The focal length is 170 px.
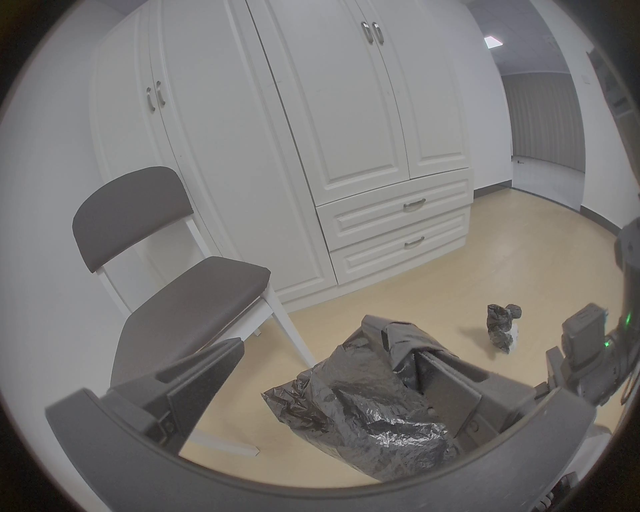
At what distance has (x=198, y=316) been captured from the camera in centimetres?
25.0

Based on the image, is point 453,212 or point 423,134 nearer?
point 423,134

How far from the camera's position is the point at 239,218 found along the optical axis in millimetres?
571

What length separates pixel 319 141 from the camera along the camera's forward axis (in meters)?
0.501

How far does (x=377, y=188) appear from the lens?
0.601m

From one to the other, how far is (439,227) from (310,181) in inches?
25.45

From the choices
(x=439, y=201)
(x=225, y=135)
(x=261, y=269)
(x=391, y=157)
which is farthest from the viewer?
(x=439, y=201)

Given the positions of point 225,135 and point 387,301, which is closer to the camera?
point 225,135

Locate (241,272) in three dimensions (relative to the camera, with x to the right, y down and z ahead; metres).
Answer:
(-0.166, 0.033, 0.349)

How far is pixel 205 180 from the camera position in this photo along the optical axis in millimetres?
489

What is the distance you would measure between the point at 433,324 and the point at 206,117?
1.057 m

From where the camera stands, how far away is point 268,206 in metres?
0.572

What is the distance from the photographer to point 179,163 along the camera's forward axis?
44.1 centimetres

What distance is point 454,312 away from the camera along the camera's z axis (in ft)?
1.781

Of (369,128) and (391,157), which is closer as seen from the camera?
(369,128)

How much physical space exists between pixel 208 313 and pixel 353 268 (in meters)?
0.607

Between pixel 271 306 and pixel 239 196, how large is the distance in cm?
40.1

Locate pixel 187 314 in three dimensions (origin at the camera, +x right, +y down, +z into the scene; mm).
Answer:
(-245, 106, 264)

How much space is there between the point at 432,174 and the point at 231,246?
2.843 ft

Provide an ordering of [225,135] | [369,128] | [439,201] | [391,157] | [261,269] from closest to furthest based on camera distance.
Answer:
[261,269] < [225,135] < [369,128] < [391,157] < [439,201]

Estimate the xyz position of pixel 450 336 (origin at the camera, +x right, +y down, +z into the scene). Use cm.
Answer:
(45.4, 27.5, 47.5)

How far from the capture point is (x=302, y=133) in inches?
18.94

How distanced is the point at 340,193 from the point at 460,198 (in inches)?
24.01
